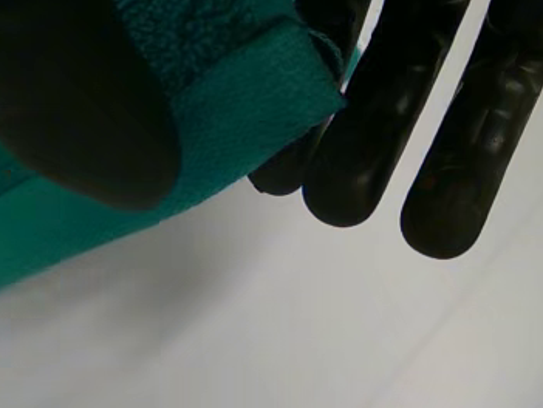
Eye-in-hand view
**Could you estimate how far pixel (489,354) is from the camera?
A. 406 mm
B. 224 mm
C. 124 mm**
A. 406 mm

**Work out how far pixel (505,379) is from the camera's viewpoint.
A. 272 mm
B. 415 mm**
B. 415 mm

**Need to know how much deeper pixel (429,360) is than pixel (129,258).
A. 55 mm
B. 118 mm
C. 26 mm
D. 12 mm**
B. 118 mm

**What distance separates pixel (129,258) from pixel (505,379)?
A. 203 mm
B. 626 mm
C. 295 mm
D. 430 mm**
C. 295 mm

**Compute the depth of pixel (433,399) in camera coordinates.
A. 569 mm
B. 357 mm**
B. 357 mm

